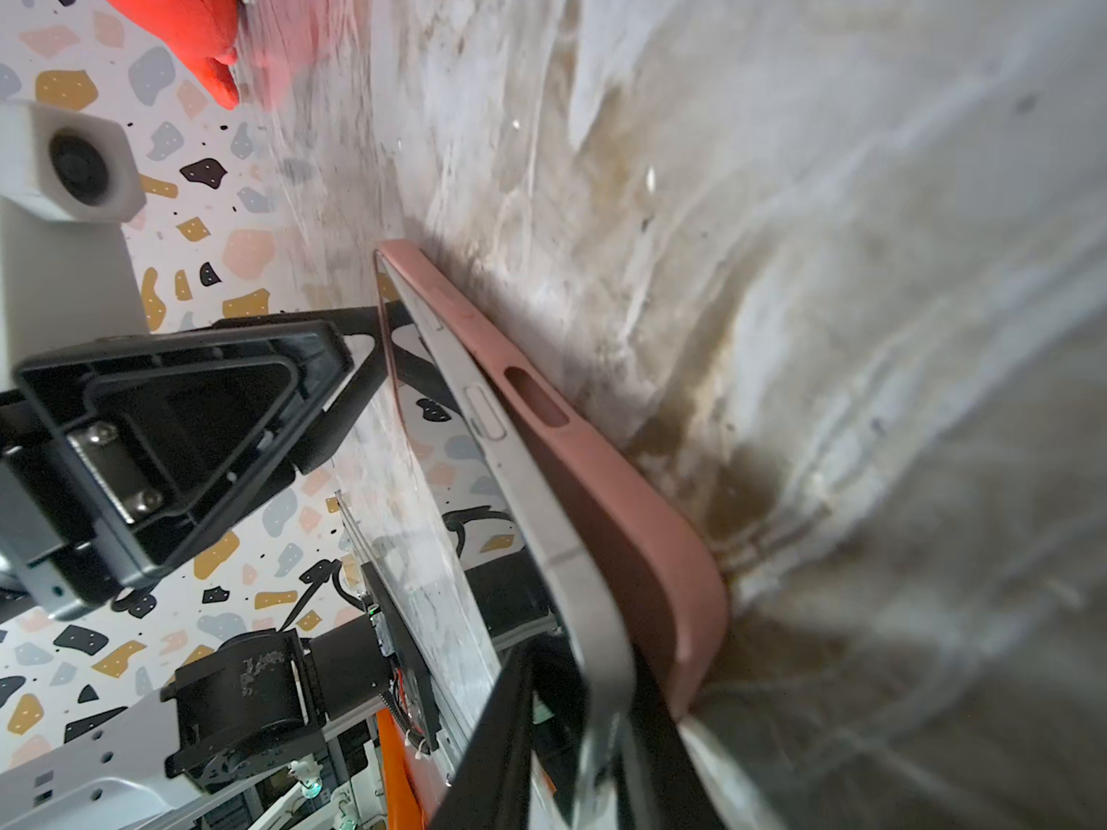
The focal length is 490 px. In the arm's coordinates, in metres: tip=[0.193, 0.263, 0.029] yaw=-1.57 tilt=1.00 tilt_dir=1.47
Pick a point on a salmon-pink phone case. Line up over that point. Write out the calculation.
Salmon-pink phone case: pixel (655, 563)
Going straight down, the gripper lands at: (635, 631)
Offset right in the image ≈ 0.015 m
Offset up in the image ≈ 0.032 m
Image right, in the arm's axes = (cos(yaw), sin(yaw)) = (cos(-1.57), sin(-1.57)) = (0.001, -1.000)
Image up, in the arm's axes = (-sin(yaw), cos(yaw)) = (1.000, 0.001)
Move = offset right · image right + offset up · image up = 0.015 · (0.001, -1.000) + 0.032 · (1.000, 0.001) = (0.032, -0.015) m
Target = tip + move = (0.193, 0.263) + (0.032, -0.015) = (0.225, 0.248) m
Distance to move = √(0.032² + (-0.015)²) = 0.035 m
Lined up to begin with (within 0.02 m)? 0.035 ≥ 0.02, so no
